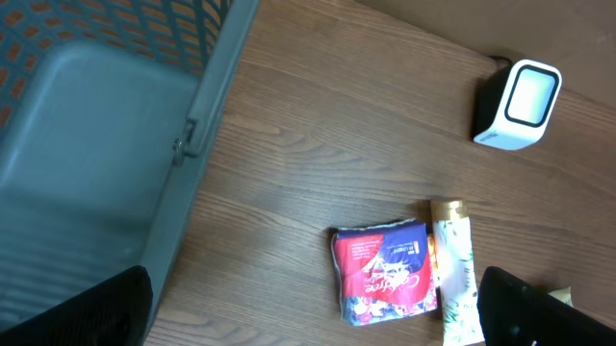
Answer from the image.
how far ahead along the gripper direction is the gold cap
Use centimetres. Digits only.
30.3
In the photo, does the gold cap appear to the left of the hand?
no
